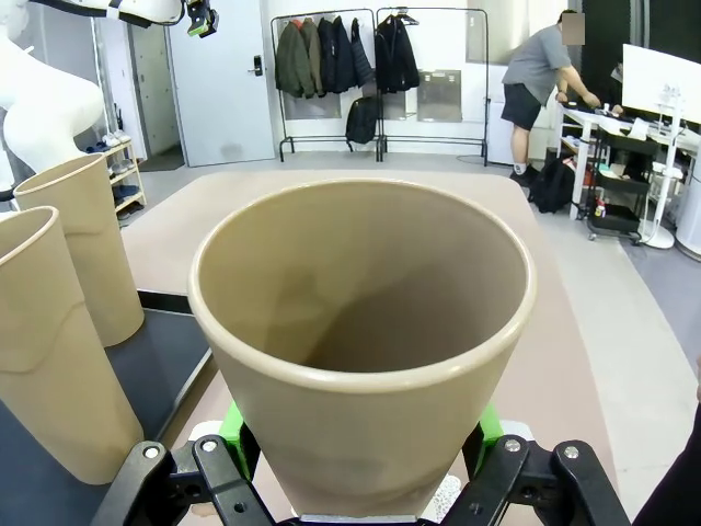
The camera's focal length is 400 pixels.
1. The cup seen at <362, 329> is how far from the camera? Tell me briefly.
Somewhere near 0.14 meters.
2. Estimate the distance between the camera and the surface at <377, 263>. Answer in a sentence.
I'd estimate 0.13 meters.
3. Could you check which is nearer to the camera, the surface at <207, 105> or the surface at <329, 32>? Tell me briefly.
Going with the surface at <329, 32>.
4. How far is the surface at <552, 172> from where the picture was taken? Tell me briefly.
Depth: 2.52 meters.
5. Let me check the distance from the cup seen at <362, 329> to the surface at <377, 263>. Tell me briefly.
Around 0.03 meters, point to point.
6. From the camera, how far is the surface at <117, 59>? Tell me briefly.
3.52 meters or so.
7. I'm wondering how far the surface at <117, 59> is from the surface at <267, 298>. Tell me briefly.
Best guess: 4.99 meters.
